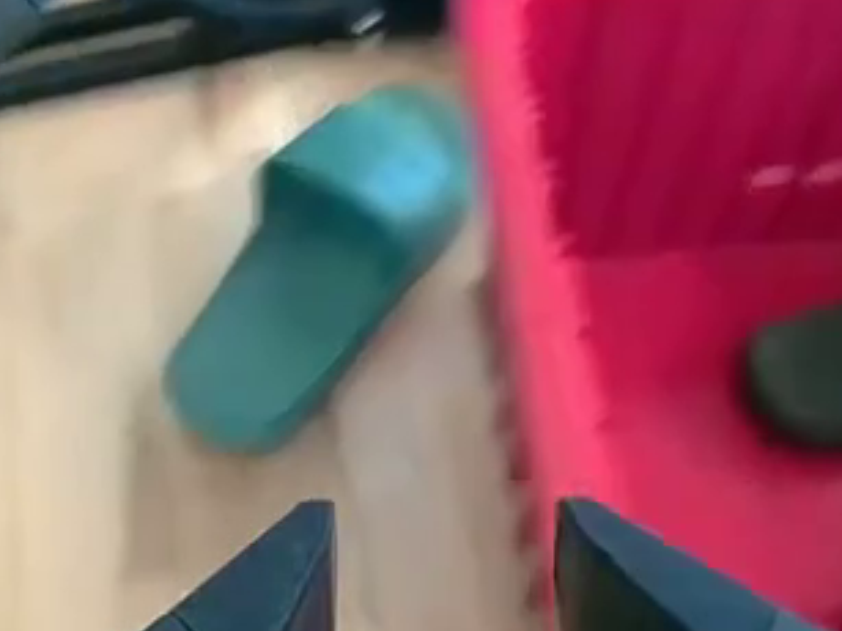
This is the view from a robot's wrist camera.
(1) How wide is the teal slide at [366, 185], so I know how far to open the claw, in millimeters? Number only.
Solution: 97
